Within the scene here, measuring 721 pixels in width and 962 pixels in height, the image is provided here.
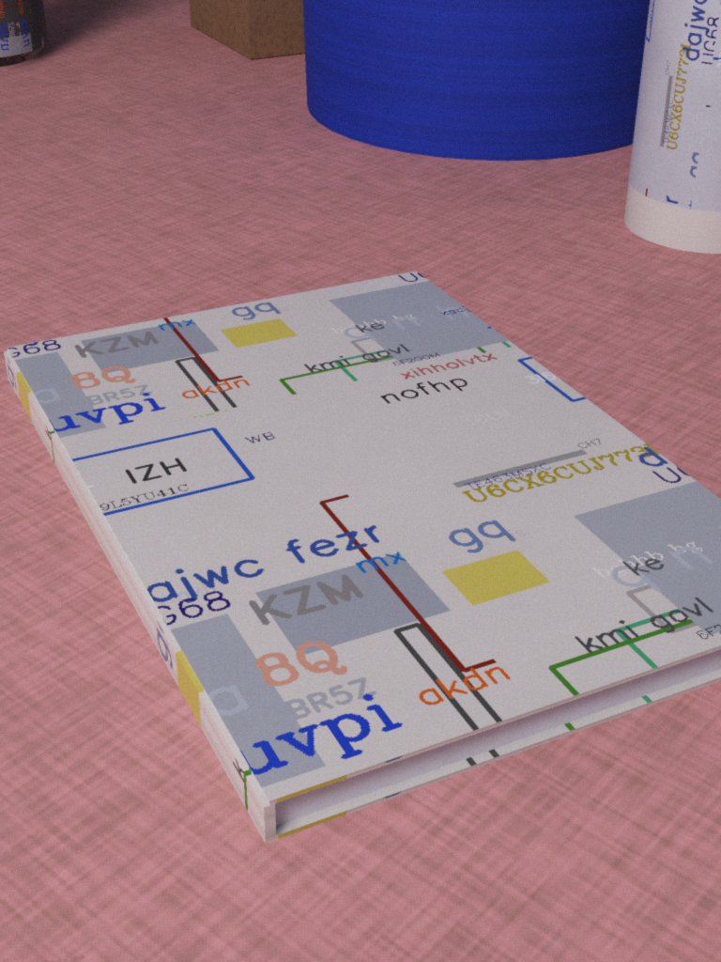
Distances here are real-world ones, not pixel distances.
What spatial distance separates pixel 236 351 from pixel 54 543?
0.087 meters

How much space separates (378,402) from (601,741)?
121 millimetres

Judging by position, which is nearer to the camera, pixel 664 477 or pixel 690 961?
pixel 690 961

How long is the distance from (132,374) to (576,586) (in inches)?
5.52

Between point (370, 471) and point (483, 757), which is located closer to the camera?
point (483, 757)

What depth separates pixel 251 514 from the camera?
0.286 meters

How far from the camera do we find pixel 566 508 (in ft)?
0.948

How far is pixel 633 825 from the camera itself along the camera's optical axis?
22.2 centimetres

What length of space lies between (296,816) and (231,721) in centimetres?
2.1

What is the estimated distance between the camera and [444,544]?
277 mm

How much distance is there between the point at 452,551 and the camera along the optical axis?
274 mm

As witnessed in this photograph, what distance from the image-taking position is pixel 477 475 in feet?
0.986

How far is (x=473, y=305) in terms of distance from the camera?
0.405m

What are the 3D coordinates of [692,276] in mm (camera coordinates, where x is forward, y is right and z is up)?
(426, 110, 67)

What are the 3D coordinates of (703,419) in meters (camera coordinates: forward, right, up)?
(0.344, 0.091, 0.016)

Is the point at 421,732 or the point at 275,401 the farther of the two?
the point at 275,401

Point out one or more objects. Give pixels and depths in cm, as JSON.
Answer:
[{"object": "book", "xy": [376, 537], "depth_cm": 27.9}]

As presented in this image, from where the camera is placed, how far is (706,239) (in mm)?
441
